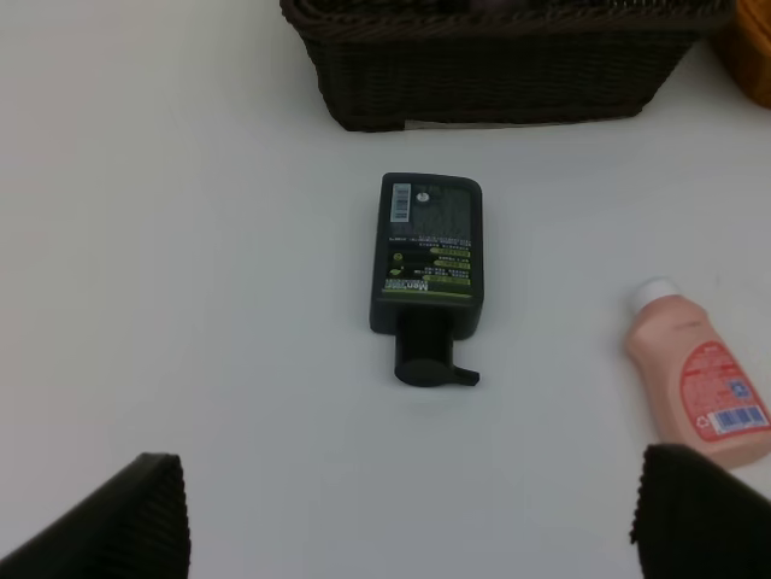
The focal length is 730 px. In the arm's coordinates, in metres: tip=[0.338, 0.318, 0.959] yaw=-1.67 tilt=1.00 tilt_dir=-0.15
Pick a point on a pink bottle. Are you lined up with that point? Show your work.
Pink bottle: pixel (707, 407)
Going straight down, the gripper lands: below the image
Gap right in the image ≈ 0.178 m
Gap up in the image ≈ 0.119 m
Image right, in the arm's axes = (cos(yaw), sin(yaw)) = (cos(-1.67), sin(-1.67)) = (-0.099, -0.995)
Image up, in the arm's axes = (-sin(yaw), cos(yaw)) = (0.995, -0.099)
Move = gap right × image right + gap up × image up = 0.178 × (-0.099, -0.995) + 0.119 × (0.995, -0.099) = (0.101, -0.189) m
New position = tip + move = (0.338, 0.318) + (0.101, -0.189) = (0.439, 0.129) m
Distance to move = √(0.101² + (-0.189)²) = 0.214 m
Lined up (within 0.02 m)? 0.214 ≥ 0.02, so no
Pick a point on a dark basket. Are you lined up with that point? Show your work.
Dark basket: pixel (398, 63)
Going straight down, the gripper lands: below the image
Gap right in the image ≈ 0.019 m
Gap up in the image ≈ 0.343 m
Image right, in the arm's axes = (cos(yaw), sin(yaw)) = (cos(-1.67), sin(-1.67)) = (-0.099, -0.995)
Image up, in the arm's axes = (-sin(yaw), cos(yaw)) = (0.995, -0.099)
Move = gap right × image right + gap up × image up = 0.019 × (-0.099, -0.995) + 0.343 × (0.995, -0.099) = (0.339, -0.053) m
New position = tip + move = (0.338, 0.318) + (0.339, -0.053) = (0.677, 0.265) m
Distance to move = √(0.339² + (-0.053)²) = 0.343 m
Lined up (within 0.02 m)? 0.343 ≥ 0.02, so no
